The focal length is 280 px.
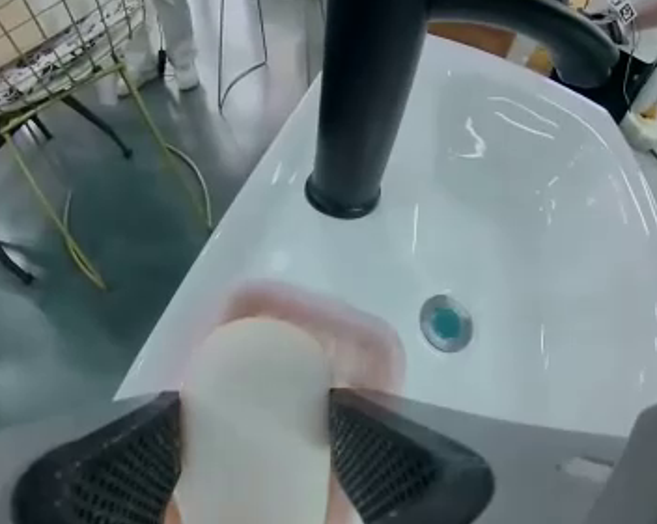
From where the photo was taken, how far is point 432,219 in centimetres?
32.5

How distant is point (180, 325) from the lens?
0.389ft

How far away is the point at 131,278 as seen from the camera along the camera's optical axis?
1.967 ft

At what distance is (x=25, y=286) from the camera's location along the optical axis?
1.666 ft

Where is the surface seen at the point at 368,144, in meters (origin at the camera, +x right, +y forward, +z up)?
(0.021, 0.132, 0.056)

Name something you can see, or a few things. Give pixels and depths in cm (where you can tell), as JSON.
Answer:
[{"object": "sink", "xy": [545, 271]}, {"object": "pink dish", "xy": [376, 344], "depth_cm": 13.4}]

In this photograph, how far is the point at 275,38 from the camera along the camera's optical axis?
128.8 centimetres

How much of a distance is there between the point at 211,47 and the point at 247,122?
749mm

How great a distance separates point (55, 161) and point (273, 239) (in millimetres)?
1184

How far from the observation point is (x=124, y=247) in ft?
2.070

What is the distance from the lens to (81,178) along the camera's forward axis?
0.696 meters

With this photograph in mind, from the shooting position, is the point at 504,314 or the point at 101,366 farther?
the point at 101,366

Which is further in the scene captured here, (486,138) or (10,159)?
(10,159)

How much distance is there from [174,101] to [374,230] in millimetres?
1185

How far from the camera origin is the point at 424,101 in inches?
10.34

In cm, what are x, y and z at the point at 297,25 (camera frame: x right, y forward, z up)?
(-10.7, 142.3, 145.7)

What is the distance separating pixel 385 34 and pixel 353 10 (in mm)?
14

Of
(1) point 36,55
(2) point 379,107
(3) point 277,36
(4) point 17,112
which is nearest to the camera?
(2) point 379,107
